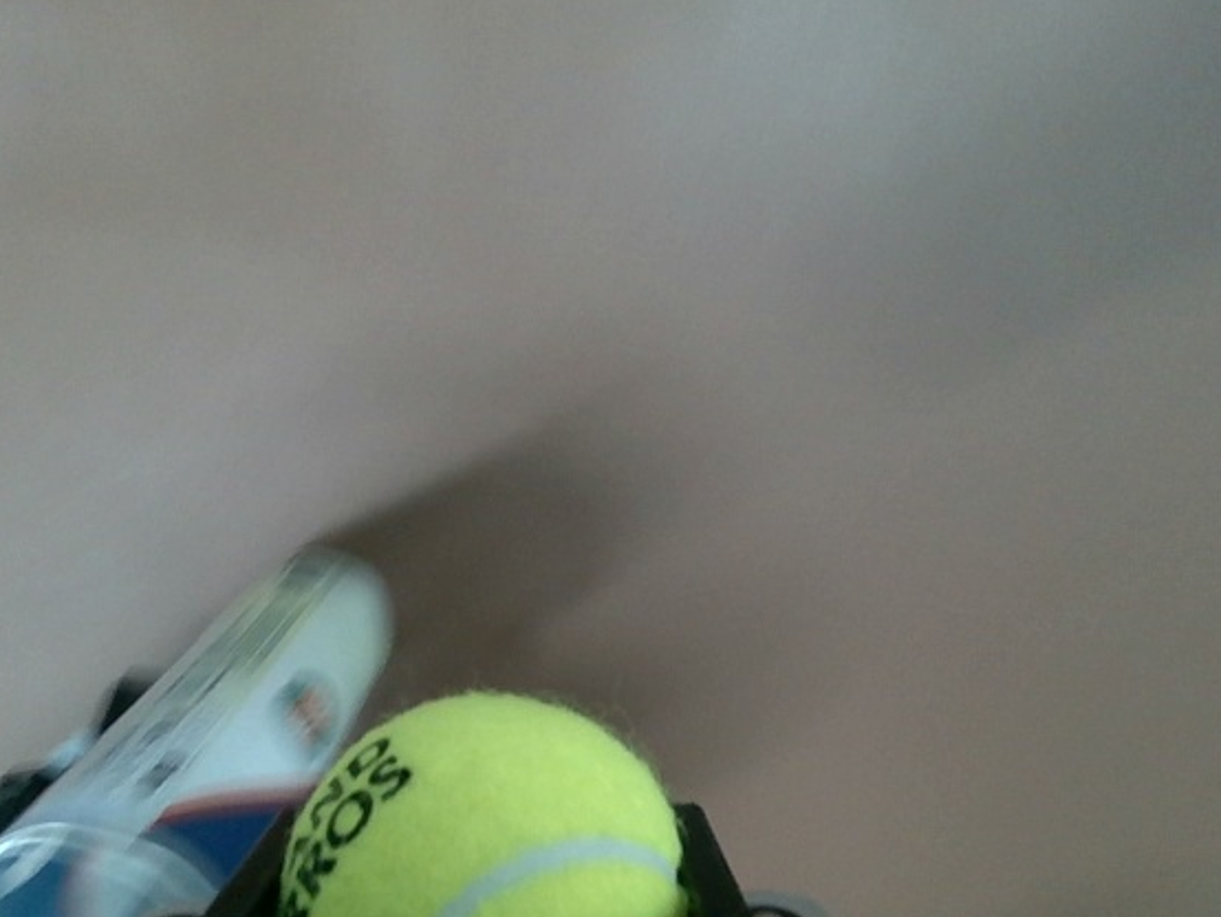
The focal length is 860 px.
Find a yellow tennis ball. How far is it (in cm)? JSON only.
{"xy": [485, 898], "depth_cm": 11.3}
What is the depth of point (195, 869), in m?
0.225
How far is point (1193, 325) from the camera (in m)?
0.350
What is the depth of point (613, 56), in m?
0.334
